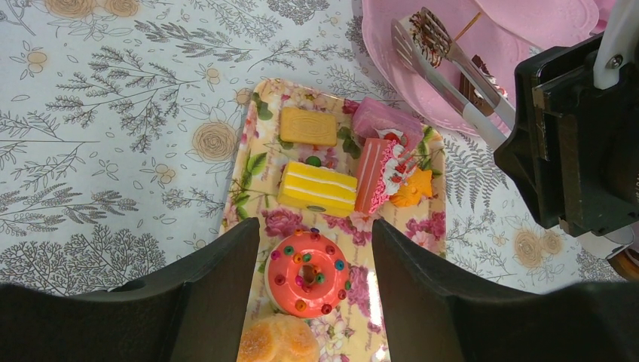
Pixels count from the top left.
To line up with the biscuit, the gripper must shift left.
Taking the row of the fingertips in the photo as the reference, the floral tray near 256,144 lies above it.
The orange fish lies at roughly 323 millimeters from the camera.
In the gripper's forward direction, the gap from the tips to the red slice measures 117 millimeters.
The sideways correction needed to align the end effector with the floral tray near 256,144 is 58 millimeters left.
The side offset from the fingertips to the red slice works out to 50 millimeters right.
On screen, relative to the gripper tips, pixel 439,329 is lower.
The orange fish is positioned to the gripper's right.
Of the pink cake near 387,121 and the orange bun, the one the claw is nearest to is the orange bun.
